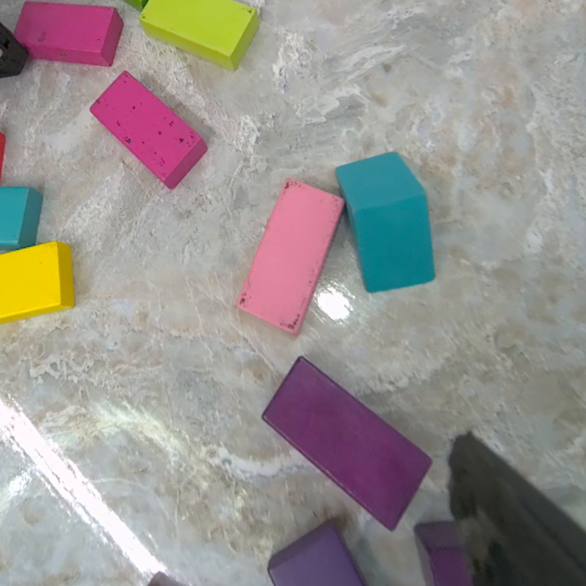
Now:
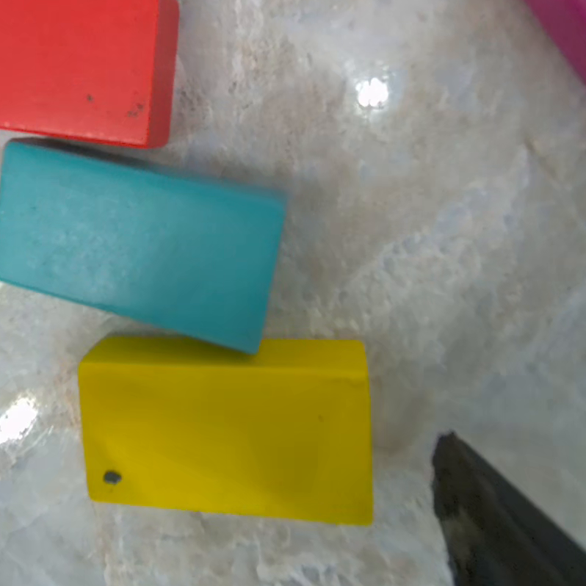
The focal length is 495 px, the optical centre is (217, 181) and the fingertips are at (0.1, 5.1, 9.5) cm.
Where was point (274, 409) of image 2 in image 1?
[23, 264]
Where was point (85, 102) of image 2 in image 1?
out of view
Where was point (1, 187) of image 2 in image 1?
out of view
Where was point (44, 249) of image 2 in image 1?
out of view
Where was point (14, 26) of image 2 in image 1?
out of view
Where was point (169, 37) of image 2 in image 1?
out of view
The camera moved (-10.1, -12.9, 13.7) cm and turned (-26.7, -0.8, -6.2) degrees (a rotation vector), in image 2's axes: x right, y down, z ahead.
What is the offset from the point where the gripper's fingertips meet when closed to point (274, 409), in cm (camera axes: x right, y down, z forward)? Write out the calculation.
Match in image 1: (23, 264)
Lens distortion: small
Corrected for the turn = (23, 264) rotated by (26.7, 0.8, 6.2) degrees = (28, 6)
Parallax in y = 6 − 409 = -403 px
Pixels from centre = 6 − 181 = -175 px
Depth = (focal length × move down − pixels from centre × move ahead) / parallax = (495 × (-12.9) − (-175) × 13.7) / (-403) = (-6385.5 − (-2397.5)) / (-403) = -3988 / (-403) = 9.9 cm
Right of the camera ≈ 1.2 cm
Down from the camera ≈ 4.3 cm
Offset = (right, down, depth) − fingertips = (1.2, 4.3, 9.9) − (0.1, 5.1, 9.5) = (1.1, -0.8, 0.4) cm
Is that point where the fingertips would close? maybe
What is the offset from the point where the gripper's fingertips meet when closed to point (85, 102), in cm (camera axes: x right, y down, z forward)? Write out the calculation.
Match in image 1: out of view, so can't triangulate
Depth by eye ≈ 10.1 cm
Right of the camera = (x − centre x) × depth / focal length = (85 − 217) × 10.1 / 495 = -2.7 cm
Down from the camera = (y − centre y) × depth / focal length = (102 − 181) × 10.1 / 495 = -1.6 cm
Offset = (right, down, depth) − fingertips = (-2.7, -1.6, 10.1) − (0.1, 5.1, 9.5) = (-2.8, -6.7, 0.6) cm
Is that point where the fingertips would close? no
